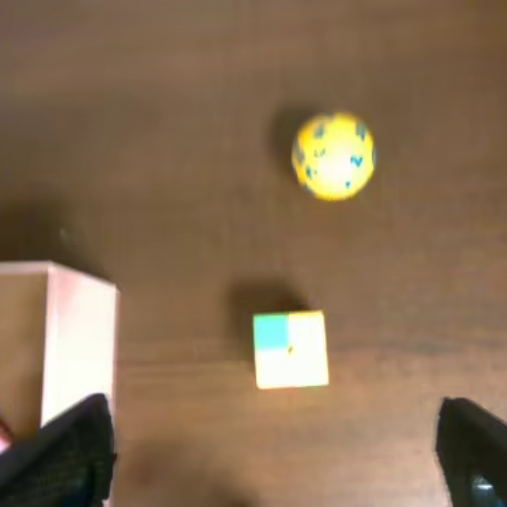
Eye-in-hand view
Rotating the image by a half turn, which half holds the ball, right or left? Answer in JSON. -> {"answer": "left"}
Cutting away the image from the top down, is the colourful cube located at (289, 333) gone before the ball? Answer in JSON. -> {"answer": "no"}
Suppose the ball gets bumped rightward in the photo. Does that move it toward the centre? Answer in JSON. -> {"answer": "no"}
